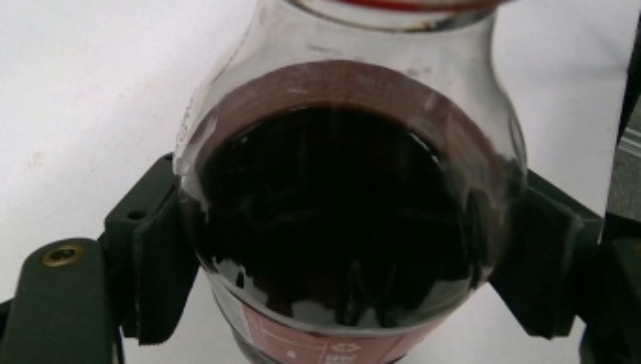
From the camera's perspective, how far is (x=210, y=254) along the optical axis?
0.076 m

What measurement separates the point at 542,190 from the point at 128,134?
0.207 metres

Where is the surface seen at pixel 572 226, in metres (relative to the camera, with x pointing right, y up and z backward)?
(0.045, -0.008, -0.075)

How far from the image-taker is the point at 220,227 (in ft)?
0.237

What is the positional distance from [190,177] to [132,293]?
0.024 metres

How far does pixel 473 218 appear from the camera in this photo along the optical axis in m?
0.070

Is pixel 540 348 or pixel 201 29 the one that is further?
pixel 201 29

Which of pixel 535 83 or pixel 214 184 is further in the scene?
pixel 535 83

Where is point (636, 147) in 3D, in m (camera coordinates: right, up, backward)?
(0.688, 0.076, -0.910)

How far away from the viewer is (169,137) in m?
0.222

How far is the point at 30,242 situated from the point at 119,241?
0.151 m

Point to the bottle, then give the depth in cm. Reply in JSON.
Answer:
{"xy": [347, 218], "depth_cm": 6.5}

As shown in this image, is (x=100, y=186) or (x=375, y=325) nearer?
(x=375, y=325)

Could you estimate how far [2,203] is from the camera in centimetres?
19.4

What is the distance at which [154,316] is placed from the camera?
0.252ft

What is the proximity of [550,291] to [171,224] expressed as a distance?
0.074 m

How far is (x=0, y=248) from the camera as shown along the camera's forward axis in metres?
0.182

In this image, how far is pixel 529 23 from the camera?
0.291m
